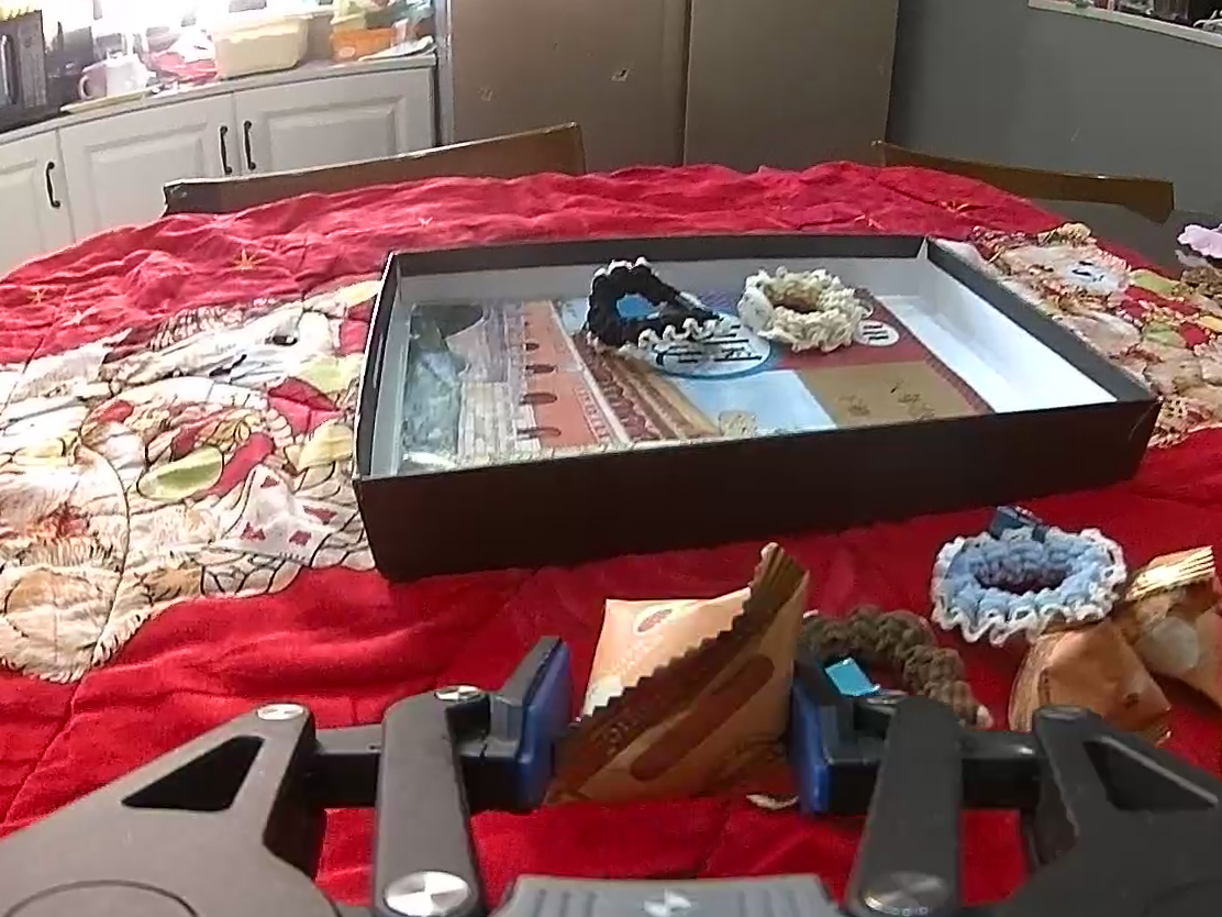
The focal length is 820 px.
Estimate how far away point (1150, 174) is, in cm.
109.1
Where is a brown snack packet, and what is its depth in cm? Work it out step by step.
Position in the image: (677, 717)
Edges: (596, 661), (788, 691)
Size in pixels = √((788 - 596)² + (691 - 661)²) = 194 px
True size ≈ 3.1 cm
Distance = focal length × true size / size in pixels = 820 × 3.1 / 194 = 13.1 cm
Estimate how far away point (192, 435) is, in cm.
32.0
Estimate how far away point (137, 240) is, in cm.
52.9
